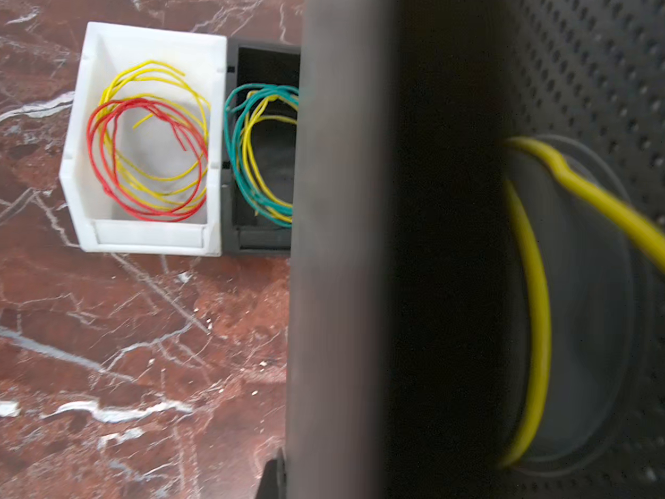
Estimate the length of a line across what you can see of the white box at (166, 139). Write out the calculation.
Actual size ~ 12.2 cm
Opposite edges: (66, 136), (221, 141)
Apparent size = sqrt((221 - 66)**2 + (141 - 136)**2) = 155 px
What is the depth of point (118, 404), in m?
0.316
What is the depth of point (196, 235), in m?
0.318
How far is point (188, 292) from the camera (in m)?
0.346
